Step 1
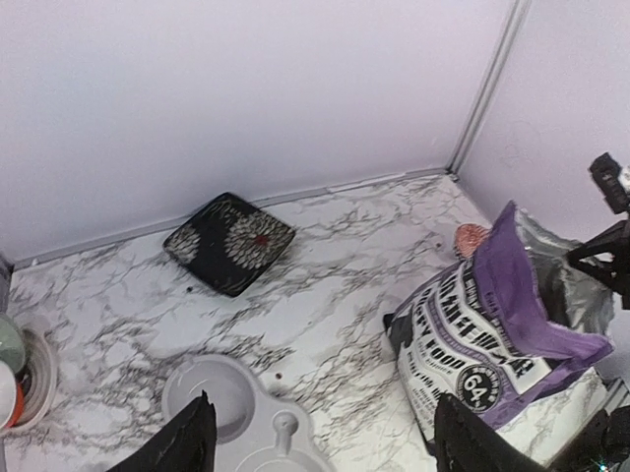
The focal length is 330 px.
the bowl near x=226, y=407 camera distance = 0.432 meters
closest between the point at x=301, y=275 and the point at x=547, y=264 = the point at x=547, y=264
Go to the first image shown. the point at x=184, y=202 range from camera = 0.649 meters
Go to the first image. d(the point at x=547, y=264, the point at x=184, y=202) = 0.643 meters
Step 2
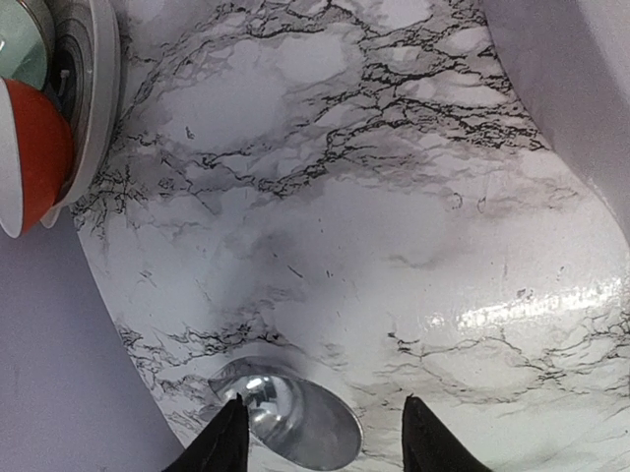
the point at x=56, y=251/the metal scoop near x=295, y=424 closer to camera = the metal scoop near x=295, y=424
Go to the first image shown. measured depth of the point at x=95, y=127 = 0.449 meters
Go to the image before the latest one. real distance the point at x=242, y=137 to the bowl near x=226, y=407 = 0.470 meters
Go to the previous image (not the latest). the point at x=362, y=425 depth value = 0.439 meters
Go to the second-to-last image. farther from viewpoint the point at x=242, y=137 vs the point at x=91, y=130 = the point at x=242, y=137
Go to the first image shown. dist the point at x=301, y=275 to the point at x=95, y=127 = 0.454 meters
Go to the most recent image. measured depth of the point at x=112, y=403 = 0.259 meters
